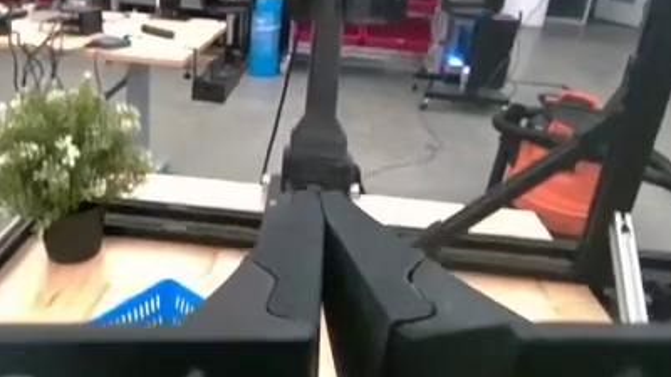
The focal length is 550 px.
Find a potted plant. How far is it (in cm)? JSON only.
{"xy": [62, 161], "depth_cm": 56.7}
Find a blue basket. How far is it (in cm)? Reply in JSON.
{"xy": [160, 307], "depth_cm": 55.2}
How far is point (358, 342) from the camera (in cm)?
7.5
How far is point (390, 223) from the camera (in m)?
0.781
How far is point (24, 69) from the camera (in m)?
2.015
